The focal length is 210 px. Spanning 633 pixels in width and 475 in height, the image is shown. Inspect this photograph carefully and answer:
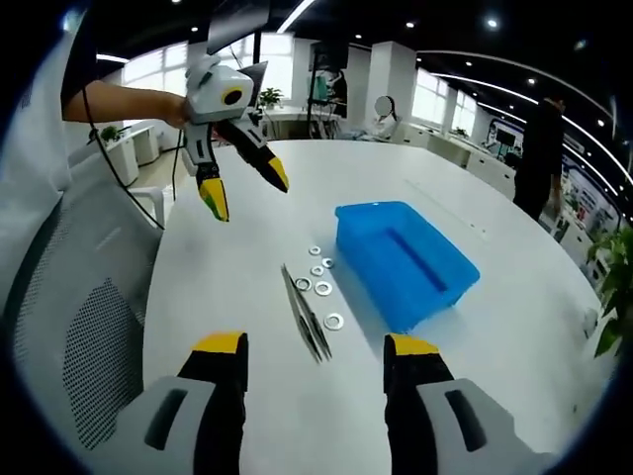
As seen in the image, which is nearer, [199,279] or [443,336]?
[443,336]

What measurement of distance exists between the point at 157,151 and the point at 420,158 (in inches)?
176.69

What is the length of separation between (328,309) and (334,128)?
2487mm

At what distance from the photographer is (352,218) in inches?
11.04

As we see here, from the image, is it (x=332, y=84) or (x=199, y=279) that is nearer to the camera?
(x=199, y=279)

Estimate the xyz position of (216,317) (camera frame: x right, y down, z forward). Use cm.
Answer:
(-10.5, 7.7, 18.6)

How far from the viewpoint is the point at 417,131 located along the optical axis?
9.045ft

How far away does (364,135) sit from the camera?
214.9cm

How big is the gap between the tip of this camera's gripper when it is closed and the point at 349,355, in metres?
0.067

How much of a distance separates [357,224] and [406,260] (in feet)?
0.283

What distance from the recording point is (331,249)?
284 mm

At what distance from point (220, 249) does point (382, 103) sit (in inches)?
99.77

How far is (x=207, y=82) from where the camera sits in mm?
153

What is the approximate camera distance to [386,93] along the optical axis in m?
3.193

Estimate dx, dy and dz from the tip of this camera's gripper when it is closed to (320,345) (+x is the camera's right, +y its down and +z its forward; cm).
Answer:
(-0.2, 3.4, 5.2)

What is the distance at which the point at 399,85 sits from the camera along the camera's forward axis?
3.124 metres

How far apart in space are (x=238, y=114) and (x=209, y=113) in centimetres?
4.8

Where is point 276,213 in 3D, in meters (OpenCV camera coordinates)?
(-0.071, -0.048, 0.343)

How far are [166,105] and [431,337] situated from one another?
0.443 m

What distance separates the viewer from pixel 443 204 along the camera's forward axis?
44.7 cm

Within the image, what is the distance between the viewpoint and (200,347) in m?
0.076

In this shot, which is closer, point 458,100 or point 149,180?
point 149,180

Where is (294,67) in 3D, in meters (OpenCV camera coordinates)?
(-0.481, -3.421, 3.041)

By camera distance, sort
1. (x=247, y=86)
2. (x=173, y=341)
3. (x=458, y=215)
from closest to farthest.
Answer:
(x=173, y=341)
(x=247, y=86)
(x=458, y=215)

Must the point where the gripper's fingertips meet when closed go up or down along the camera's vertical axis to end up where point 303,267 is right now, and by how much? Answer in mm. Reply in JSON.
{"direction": "up", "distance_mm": 30}

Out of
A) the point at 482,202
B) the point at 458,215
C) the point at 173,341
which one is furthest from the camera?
the point at 482,202

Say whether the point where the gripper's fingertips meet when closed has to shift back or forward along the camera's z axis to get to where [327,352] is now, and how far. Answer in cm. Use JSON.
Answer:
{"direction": "forward", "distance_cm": 4.6}
